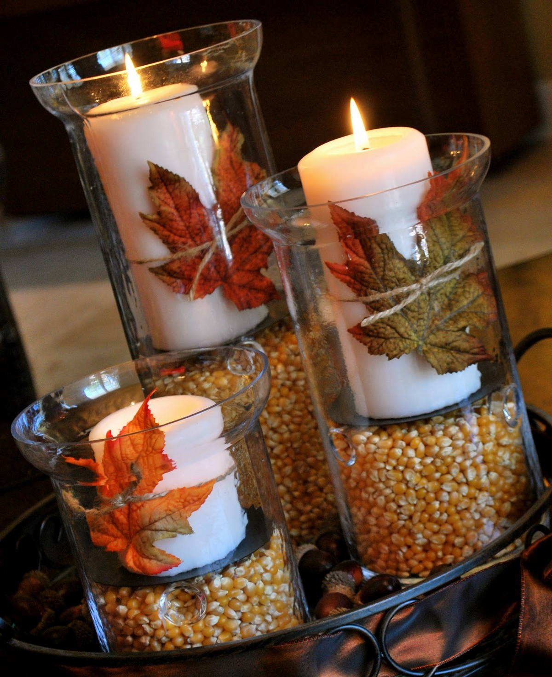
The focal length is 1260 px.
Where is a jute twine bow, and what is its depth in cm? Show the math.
Position in the image: (415, 287)
Opposite edges: (361, 322), (481, 248)
Span in the image = sqrt((481 - 361)^2 + (322 - 248)^2) = 141 px
True span ≈ 7.3 cm
Distance = focal length * true span / span in the image = 1260 * 7.3 / 141 = 65.2 cm
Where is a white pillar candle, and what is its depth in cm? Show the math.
Position in the image: (395, 220)
Opposite edges: (353, 135), (404, 415)
Span in the image = sqrt((404 - 353)^2 + (415 - 135)^2) = 285 px
True span ≈ 14.8 cm
Distance = focal length * true span / span in the image = 1260 * 14.8 / 285 = 65.4 cm
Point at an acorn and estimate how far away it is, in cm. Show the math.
Position in the image: (314, 573)
Opposite edges: (309, 605), (318, 549)
Span in the image = sqrt((318 - 309)^2 + (605 - 549)^2) = 57 px
True span ≈ 3.2 cm
Distance = focal length * true span / span in the image = 1260 * 3.2 / 57 = 70.7 cm
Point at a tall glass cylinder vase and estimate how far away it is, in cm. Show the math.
Position in the image: (193, 216)
Opposite edges: (128, 45), (311, 537)
Span in the image = sqrt((311 - 128)^2 + (537 - 45)^2) = 525 px
True span ≈ 30.2 cm
Distance = focal length * true span / span in the image = 1260 * 30.2 / 525 = 72.5 cm
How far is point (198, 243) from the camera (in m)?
0.716
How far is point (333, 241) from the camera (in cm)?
64.5
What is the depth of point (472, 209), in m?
0.666
